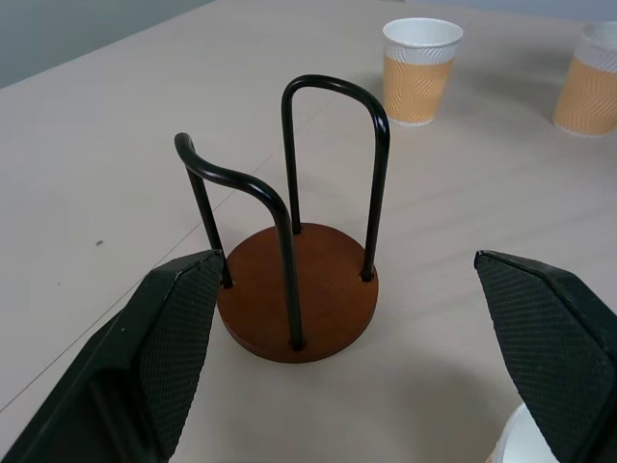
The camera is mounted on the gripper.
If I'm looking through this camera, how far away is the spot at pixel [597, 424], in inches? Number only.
2.4
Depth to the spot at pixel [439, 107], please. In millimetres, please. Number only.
415
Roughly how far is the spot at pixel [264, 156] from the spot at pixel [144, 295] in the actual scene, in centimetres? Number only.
30.4
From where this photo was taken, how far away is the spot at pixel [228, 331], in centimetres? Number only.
22.7
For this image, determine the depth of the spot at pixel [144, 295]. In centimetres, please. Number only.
7.2
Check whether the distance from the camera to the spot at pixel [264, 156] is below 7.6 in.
no
